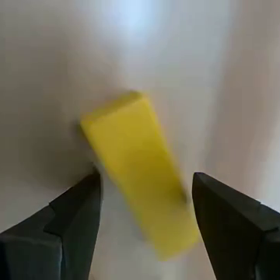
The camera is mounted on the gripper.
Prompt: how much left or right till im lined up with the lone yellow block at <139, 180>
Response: 3mm to the left, more or less.

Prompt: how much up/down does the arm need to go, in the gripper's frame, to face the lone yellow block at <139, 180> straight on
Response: Target offset 8mm up.

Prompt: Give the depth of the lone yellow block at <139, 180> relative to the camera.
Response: Close to 97mm.

